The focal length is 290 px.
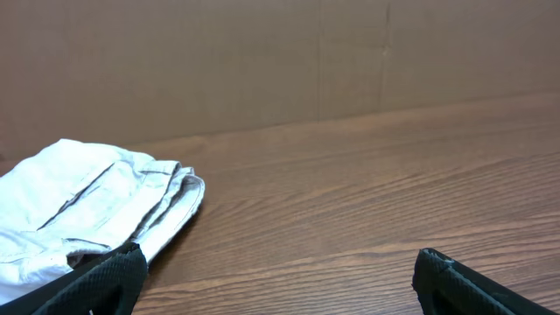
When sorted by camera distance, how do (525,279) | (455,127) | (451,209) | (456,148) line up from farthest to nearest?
(455,127), (456,148), (451,209), (525,279)

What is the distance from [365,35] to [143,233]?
0.53m

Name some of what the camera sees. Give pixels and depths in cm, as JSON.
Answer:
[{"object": "brown cardboard wall", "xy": [280, 61], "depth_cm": 57.3}]

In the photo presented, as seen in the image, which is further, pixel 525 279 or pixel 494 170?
pixel 494 170

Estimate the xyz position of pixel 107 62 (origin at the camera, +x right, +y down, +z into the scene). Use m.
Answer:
(-0.323, -0.178, 0.524)

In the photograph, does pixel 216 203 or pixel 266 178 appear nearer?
pixel 216 203

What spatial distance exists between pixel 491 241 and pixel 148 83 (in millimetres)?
596

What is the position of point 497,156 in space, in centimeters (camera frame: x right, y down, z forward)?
(35.5, -0.4, 46.1)

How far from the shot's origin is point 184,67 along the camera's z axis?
0.55 metres

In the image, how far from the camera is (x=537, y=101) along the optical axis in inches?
25.85

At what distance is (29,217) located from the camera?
0.33 m

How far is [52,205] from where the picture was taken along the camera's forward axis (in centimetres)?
34.8

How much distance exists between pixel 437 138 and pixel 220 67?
436mm

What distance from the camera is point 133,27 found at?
1.651 ft

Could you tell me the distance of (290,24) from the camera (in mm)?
543

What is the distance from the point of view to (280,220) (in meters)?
0.36

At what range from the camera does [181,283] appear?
289 millimetres

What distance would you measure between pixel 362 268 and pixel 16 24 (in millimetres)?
656
